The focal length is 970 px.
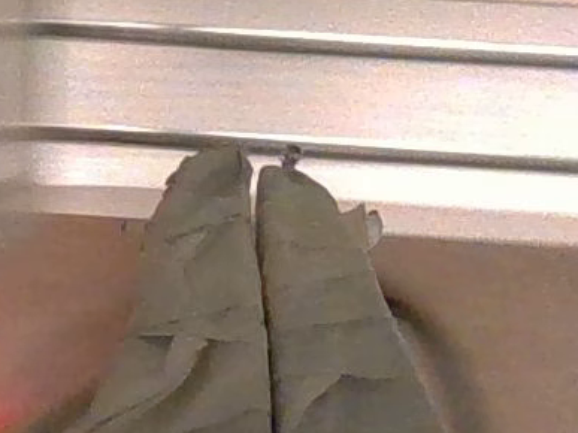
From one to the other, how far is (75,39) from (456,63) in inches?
6.24

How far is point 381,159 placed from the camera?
1.373 feet

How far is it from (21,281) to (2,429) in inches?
3.12

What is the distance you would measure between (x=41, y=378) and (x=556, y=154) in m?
0.27

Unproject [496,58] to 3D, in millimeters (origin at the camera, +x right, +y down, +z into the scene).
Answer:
(83, -65, 418)

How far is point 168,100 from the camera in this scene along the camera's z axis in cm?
40.8

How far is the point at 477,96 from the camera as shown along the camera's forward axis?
41.9 centimetres

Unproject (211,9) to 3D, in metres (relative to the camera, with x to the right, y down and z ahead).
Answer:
(-0.033, -0.086, 0.403)

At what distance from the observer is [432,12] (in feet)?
1.35

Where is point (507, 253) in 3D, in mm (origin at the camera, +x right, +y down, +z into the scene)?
(106, 18, 506)

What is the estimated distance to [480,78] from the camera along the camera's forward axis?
0.42m

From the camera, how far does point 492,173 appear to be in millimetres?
425

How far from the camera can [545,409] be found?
1.691ft

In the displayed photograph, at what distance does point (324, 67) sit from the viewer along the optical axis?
16.21 inches

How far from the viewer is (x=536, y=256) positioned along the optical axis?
1.656 feet

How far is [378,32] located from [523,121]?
0.234 feet
